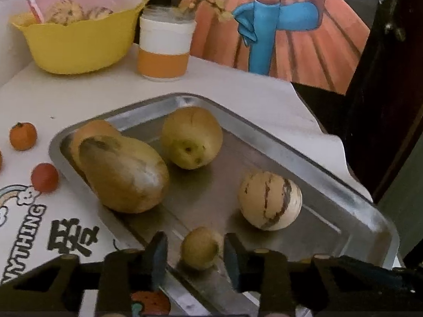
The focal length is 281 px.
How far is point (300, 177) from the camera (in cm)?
27.1
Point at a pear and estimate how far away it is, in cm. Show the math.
Pixel: (191, 138)
Edge pixels: (160, 145), (222, 130)
Size in pixels = sqrt((222 - 160)^2 + (145 - 130)^2) = 64 px
True size: about 5.5 cm
Distance = focal length * true size / size in pixels = 281 * 5.5 / 64 = 24.1 cm
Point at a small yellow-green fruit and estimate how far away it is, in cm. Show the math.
Pixel: (200, 248)
Edge pixels: (192, 270), (209, 228)
Size in pixels = sqrt((209 - 192)^2 + (270 - 228)^2) = 45 px
True size: about 2.8 cm
Distance = focal length * true size / size in pixels = 281 * 2.8 / 45 = 17.5 cm
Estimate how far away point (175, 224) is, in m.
0.205
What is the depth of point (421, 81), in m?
0.581
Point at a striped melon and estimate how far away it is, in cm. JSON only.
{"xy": [270, 201], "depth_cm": 18.7}
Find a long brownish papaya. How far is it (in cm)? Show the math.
Pixel: (125, 173)
Edge pixels: (94, 191), (153, 148)
Size in pixels = sqrt((153 - 94)^2 + (191 - 148)^2) = 73 px
True size: about 4.8 cm
Distance = focal length * true size / size in pixels = 281 * 4.8 / 73 = 18.5 cm
